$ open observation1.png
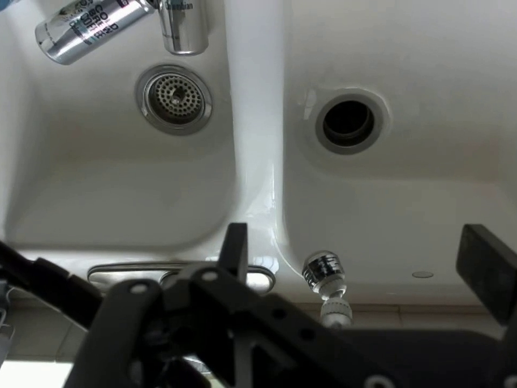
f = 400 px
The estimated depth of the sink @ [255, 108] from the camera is 39.4 cm.
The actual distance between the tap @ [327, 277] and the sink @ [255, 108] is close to 17.9 cm.
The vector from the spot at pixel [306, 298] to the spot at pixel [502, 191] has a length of 41.2 cm.
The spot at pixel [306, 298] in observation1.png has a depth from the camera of 55.8 cm.
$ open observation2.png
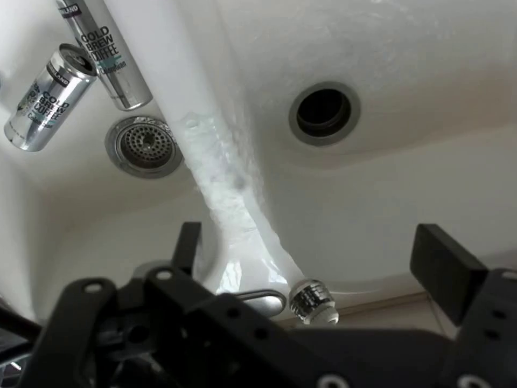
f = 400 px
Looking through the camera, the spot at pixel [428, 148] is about 67.7 cm away.
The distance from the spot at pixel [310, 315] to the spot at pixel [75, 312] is 24.6 cm.
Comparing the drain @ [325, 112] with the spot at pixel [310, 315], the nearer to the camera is the spot at pixel [310, 315].
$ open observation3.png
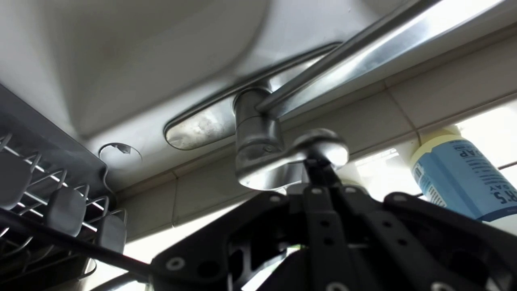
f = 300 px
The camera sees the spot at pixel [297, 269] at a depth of 8.6 cm.
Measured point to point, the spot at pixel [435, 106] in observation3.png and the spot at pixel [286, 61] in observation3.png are 16.9 cm apart.
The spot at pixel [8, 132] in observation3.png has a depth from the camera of 30.2 cm.
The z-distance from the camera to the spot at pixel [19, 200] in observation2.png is 57.9 cm.
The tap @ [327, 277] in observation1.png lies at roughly 32.8 cm from the camera.
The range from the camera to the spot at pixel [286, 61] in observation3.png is 32.9 cm.
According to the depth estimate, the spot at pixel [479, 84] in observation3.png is 31.4 cm from the camera.
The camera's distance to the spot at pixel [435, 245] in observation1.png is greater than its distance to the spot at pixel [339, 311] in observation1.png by 29.2 cm.
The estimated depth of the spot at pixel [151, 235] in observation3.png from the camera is 38.9 cm.
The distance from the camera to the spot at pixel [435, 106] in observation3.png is 32.1 cm.
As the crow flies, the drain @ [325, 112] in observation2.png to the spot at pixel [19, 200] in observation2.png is 50.4 cm.
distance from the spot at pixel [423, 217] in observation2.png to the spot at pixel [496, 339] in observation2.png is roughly 52.9 cm
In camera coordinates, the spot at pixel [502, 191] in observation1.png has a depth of 67.8 cm.
